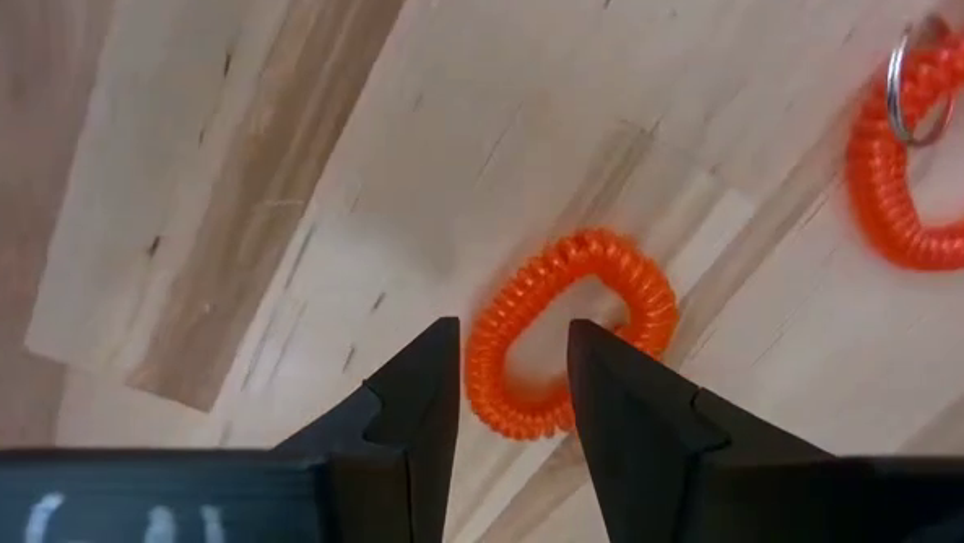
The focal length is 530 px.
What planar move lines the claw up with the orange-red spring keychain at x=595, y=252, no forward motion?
That's 17 millimetres to the right and 16 millimetres up.
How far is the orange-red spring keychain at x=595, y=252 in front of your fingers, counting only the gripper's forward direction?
14 millimetres or so.
